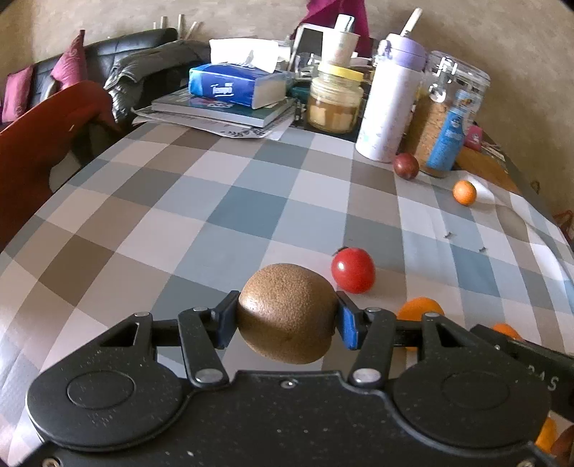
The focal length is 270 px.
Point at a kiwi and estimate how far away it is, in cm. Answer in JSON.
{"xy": [287, 312], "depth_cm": 11.8}
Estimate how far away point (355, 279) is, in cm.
19.7
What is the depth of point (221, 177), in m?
0.302
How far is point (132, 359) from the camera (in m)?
0.059
